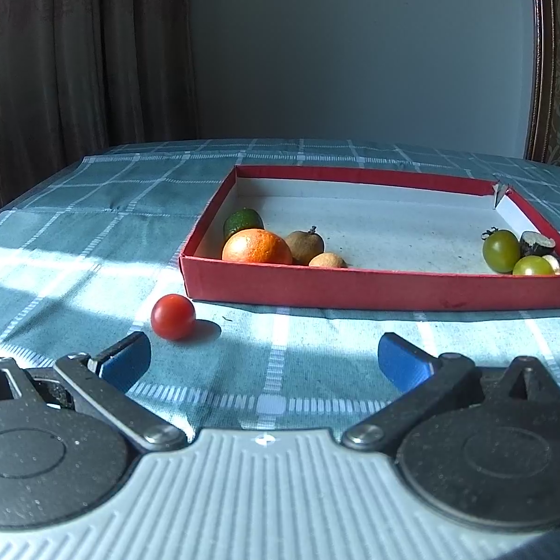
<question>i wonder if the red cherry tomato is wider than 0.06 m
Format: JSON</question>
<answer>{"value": false}</answer>
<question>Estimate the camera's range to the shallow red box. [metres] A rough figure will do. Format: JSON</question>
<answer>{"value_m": 0.20}</answer>
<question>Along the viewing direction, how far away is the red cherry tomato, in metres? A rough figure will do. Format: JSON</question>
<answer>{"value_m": 0.19}</answer>
